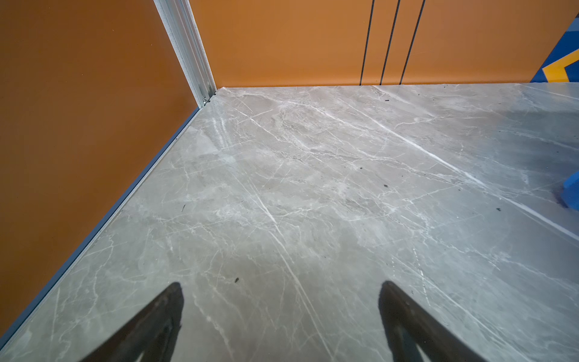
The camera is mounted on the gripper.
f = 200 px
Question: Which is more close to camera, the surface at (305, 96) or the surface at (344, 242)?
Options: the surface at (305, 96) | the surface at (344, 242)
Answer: the surface at (344, 242)

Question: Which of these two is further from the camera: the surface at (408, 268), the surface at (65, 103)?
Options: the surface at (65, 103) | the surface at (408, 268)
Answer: the surface at (65, 103)

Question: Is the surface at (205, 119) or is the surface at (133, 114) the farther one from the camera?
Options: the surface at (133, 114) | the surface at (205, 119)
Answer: the surface at (205, 119)

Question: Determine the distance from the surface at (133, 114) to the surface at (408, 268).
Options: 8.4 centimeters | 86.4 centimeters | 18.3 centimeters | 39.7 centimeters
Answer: 39.7 centimeters

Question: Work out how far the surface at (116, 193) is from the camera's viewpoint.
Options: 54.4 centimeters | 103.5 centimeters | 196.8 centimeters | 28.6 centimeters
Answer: 28.6 centimeters

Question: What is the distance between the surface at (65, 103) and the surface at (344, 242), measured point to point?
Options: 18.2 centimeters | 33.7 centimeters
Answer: 33.7 centimeters

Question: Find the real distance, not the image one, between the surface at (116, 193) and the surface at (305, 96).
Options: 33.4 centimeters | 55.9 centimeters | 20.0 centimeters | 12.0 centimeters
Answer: 33.4 centimeters

